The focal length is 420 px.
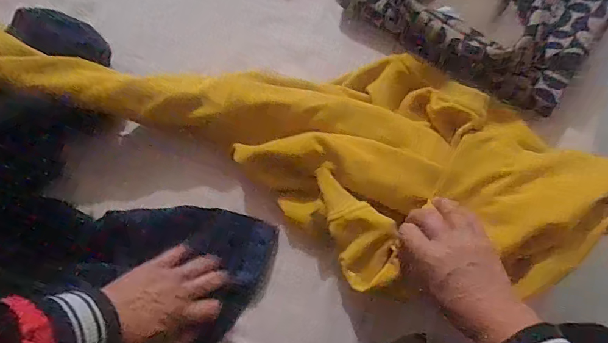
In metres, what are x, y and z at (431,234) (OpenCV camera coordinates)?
(0.132, 0.065, 0.426)

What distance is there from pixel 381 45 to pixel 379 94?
3.07 inches

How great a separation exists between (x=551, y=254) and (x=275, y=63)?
430 mm

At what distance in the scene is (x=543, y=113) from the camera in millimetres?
524

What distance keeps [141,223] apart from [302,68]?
0.996ft

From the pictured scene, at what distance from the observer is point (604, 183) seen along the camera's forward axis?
0.454 m

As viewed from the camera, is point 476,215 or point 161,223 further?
point 161,223

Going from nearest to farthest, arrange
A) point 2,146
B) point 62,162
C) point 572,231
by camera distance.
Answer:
point 572,231 < point 2,146 < point 62,162

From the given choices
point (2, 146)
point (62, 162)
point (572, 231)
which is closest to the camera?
point (572, 231)

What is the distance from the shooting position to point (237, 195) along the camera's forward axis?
0.564 metres

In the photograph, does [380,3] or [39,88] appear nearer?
[39,88]

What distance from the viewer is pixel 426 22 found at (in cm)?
53.5

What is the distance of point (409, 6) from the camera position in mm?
543

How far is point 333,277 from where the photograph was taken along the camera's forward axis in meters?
0.523

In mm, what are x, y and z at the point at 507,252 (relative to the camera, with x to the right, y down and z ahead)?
(213, 85, 427)

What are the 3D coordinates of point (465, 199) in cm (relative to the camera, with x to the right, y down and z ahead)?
(18.7, 3.2, 47.6)

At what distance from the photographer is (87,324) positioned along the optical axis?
0.382 meters

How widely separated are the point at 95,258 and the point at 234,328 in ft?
0.633

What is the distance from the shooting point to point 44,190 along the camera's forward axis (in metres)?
0.532

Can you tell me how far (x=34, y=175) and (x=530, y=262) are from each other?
58.8 cm

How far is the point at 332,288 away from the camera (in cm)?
52.2

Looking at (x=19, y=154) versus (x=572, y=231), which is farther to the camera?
(x=19, y=154)

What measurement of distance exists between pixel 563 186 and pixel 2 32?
72.3cm
